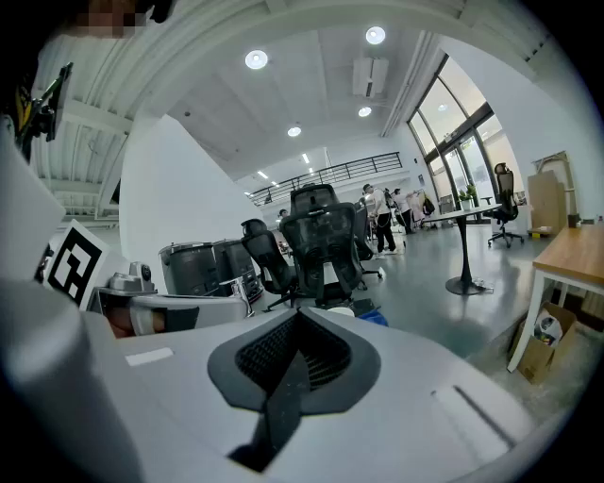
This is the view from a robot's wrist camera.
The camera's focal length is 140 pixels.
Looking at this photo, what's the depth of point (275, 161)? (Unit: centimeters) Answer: 554.5 centimeters
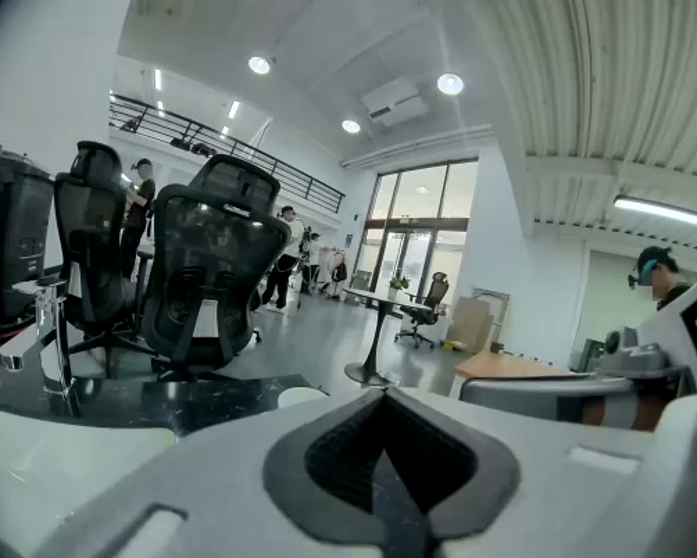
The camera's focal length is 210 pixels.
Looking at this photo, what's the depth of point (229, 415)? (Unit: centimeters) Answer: 29.8 centimeters
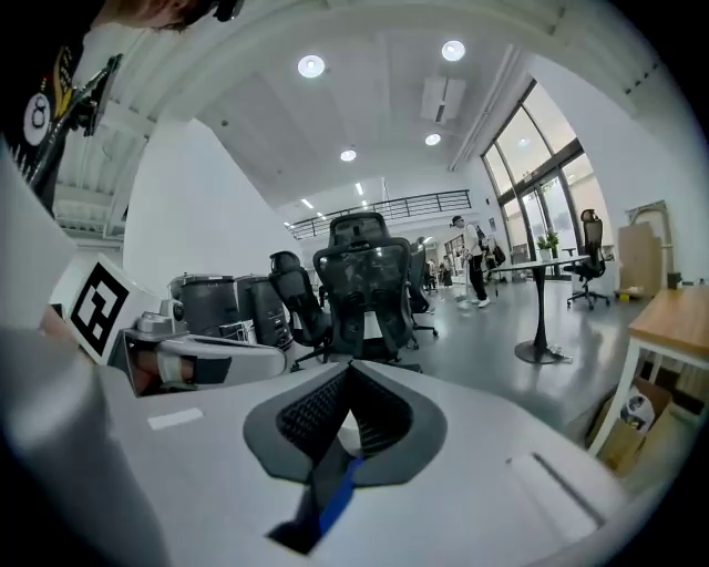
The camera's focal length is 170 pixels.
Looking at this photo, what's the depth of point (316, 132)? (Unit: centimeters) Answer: 372.4 centimeters
